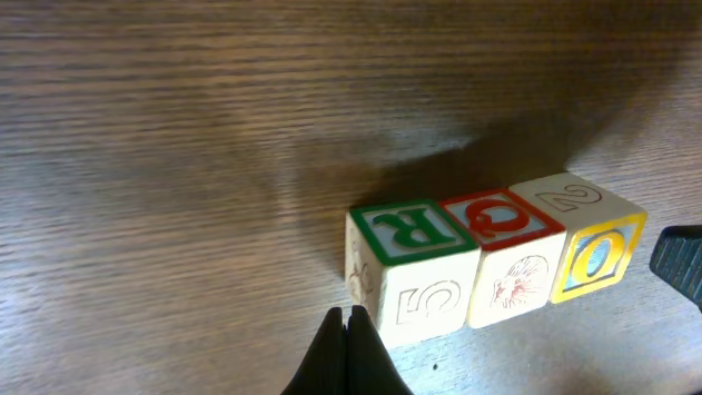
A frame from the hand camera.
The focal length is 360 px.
So how far away from us is the surface at <26, 121> in this picture?

3.1 inches

how far is the surface at <29, 27> from the surface at <496, 171> in real life

5.1 inches

I need to know if the surface at <29, 27> is closer than 6 inches to the camera.

yes

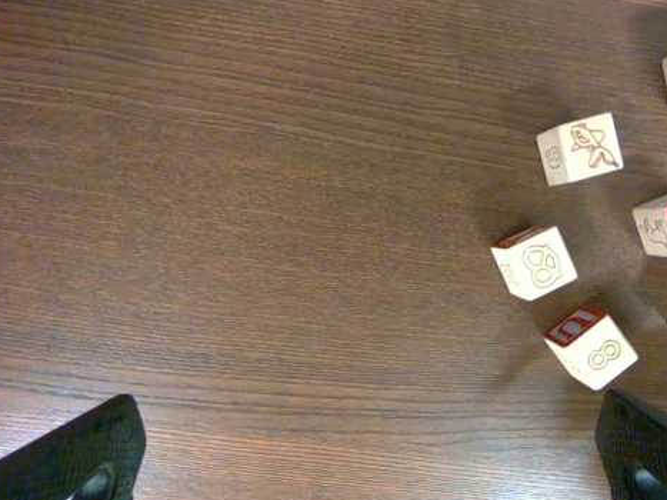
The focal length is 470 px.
So how far away from us is the surface at <110, 383> in this picture?

10.9 inches

how far is the surface at <652, 320> from the surface at <136, 213> in real life

12.3 inches

I need to know if the surface at <344, 57> is closer than 20 inches to the camera.

yes

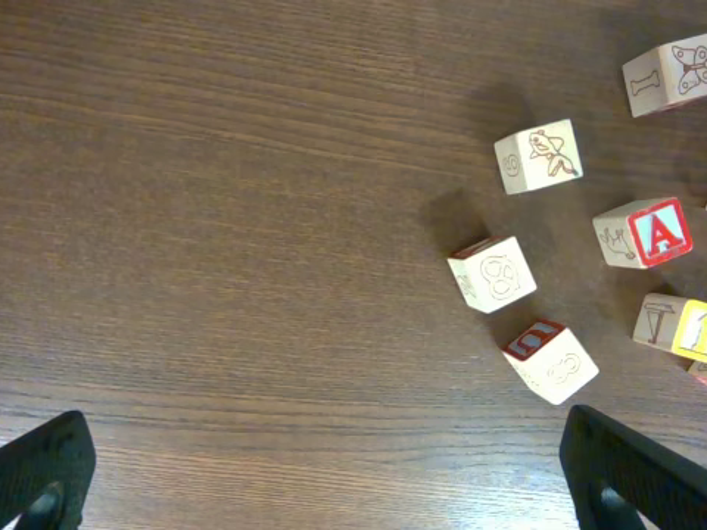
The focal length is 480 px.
So how far away from us is the surface at <497, 287> in this picture?

9.7 inches

how far is the surface at <106, 439> from the surface at <447, 139> in real life

10.1 inches

I need to know if the surface at <620, 507> is closer than 2 inches to the camera.

no

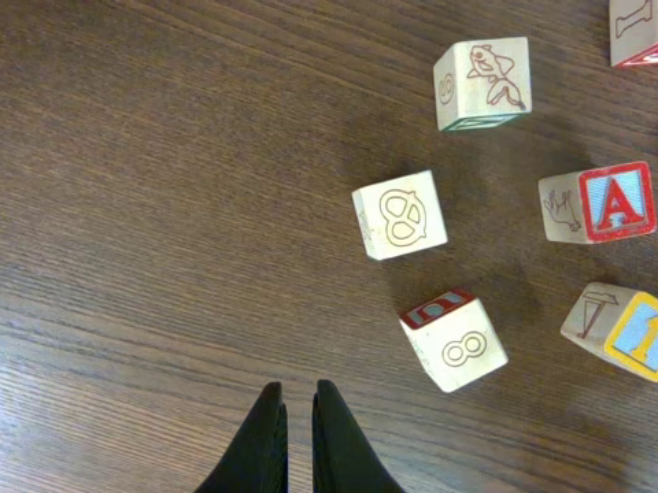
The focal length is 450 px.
So how far away from us is the surface at <599, 296> in this picture?

8.2 inches

how far is the surface at <536, 192> from the surface at <409, 348> in real life

3.8 inches

I need to know if the surface at <494, 304> is closer than 10 inches to the camera.

yes

